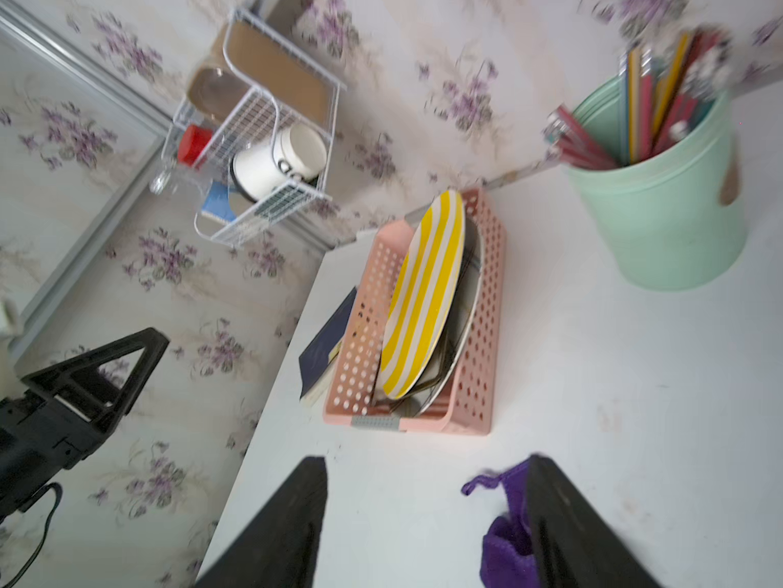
horizontal and vertical TCP correction for the cloth seen at (507,546): 7 centimeters to the right, 22 centimeters down
the white cup seen at (299,148) gripper-relative location: 16 centimeters to the left, 3 centimeters up, 41 centimeters forward
the basket seen at (459,413) L/R of the gripper: right
measured fingertip distance to the plate seen at (432,262): 34 centimeters
the cloth seen at (507,546) forward offset from fingertips along the gripper's pointing direction: 10 centimeters
